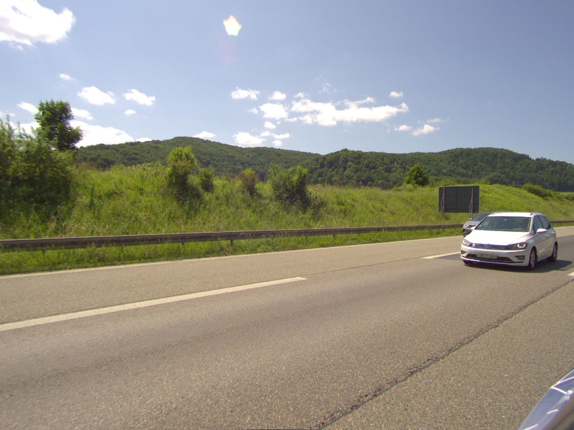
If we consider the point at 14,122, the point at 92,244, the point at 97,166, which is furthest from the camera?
the point at 97,166

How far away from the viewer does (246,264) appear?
10.1 m

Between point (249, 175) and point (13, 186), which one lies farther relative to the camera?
point (249, 175)

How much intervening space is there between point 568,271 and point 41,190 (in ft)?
56.6

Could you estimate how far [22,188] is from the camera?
13.1 meters

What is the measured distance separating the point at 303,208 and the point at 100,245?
44.3 feet

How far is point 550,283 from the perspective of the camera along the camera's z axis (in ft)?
24.9

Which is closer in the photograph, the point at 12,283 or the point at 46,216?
the point at 12,283

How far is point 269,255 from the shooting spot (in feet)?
40.1

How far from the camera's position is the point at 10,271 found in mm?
8371

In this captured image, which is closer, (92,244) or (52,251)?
(52,251)

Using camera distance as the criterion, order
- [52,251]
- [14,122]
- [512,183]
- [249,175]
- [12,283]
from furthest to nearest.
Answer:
[512,183] → [249,175] → [14,122] → [52,251] → [12,283]

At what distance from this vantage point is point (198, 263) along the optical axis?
10.2 m

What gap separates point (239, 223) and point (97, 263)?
8210 millimetres

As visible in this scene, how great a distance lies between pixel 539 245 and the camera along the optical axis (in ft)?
33.1

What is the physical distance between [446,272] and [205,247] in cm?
747

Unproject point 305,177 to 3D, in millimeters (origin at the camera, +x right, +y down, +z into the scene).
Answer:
(1161, -2274, 22668)

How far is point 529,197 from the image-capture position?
218ft

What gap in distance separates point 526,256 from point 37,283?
1177cm

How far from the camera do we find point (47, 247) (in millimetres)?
9210

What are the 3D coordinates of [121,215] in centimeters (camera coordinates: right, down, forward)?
(-670, 1, 1421)

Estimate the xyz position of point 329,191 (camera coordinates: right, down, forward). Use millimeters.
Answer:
(3126, -1652, 26657)

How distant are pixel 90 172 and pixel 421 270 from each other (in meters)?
15.1
